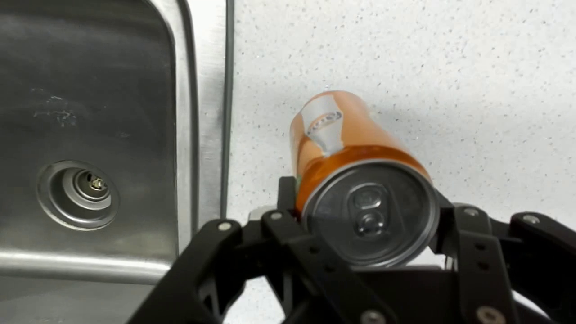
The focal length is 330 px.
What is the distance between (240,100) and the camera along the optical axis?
30.1 centimetres

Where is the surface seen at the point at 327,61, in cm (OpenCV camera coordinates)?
(3.2, -8.9, 28.9)

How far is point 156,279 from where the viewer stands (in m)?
0.507

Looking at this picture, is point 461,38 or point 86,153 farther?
point 86,153

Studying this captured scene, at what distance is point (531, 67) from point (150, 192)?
0.478 m

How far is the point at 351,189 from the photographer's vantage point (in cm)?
12.6

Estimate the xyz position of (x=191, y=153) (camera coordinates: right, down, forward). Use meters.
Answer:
(-0.095, -0.009, 0.316)

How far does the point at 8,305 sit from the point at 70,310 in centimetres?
8.4

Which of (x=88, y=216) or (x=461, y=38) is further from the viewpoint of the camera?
(x=88, y=216)

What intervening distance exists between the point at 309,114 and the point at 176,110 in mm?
170

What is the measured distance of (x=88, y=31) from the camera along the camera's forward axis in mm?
389

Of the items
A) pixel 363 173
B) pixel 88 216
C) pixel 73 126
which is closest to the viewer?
pixel 363 173

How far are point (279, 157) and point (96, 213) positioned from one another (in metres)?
0.353

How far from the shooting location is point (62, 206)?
0.504 m

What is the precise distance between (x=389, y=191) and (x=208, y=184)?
23.4 centimetres

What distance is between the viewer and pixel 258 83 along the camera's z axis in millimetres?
295

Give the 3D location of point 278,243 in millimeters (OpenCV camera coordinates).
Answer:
(-4, 26, 108)

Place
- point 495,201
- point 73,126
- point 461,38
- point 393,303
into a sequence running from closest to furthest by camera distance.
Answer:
1. point 393,303
2. point 461,38
3. point 495,201
4. point 73,126

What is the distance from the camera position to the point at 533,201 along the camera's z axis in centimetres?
35.3

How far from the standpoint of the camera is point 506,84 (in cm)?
30.1

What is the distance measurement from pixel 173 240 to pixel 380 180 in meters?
0.452

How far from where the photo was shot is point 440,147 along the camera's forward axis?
324 millimetres
